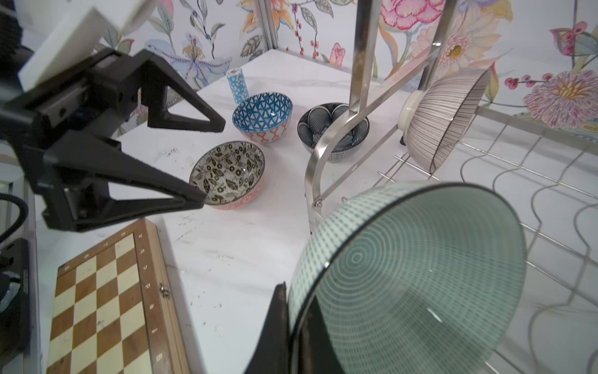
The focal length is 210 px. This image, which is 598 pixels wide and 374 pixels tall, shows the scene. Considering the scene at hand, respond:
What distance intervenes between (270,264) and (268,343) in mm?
228

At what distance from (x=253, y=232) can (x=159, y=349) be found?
6.02 inches

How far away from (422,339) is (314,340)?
0.296ft

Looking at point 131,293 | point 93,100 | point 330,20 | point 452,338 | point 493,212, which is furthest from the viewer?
point 330,20

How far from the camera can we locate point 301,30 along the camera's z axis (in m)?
0.635

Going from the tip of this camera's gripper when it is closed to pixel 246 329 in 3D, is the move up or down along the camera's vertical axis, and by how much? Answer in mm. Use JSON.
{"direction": "down", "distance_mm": 113}

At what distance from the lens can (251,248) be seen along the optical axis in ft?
0.973

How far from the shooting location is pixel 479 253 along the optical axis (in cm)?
10.2

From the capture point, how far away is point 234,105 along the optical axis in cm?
52.8

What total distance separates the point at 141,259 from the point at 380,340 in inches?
11.73

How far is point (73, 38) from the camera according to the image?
11.0 centimetres

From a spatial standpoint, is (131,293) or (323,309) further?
(131,293)

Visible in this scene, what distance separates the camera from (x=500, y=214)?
8.7 centimetres

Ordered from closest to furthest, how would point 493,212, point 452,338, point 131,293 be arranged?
1. point 493,212
2. point 452,338
3. point 131,293

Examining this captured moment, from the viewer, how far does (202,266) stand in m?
0.292

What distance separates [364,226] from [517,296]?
95mm

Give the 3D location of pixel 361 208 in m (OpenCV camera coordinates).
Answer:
(0.024, 0.010, 0.073)

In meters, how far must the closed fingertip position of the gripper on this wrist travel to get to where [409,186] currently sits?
0.067

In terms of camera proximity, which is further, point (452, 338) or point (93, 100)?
point (93, 100)

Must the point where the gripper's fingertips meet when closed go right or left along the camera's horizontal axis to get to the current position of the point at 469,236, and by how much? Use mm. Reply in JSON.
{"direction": "right", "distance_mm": 88}

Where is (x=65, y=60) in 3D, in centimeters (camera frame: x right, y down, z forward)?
(-13.2, -6.4, 12.2)

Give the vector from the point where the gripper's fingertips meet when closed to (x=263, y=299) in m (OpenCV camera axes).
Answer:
(-0.033, 0.090, 0.161)

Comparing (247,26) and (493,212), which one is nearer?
(493,212)

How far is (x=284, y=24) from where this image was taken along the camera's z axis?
26.36 inches

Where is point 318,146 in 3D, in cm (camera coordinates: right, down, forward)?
(2.5, -2.7, 19.7)

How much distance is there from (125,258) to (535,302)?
48.2 cm

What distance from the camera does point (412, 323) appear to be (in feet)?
0.389
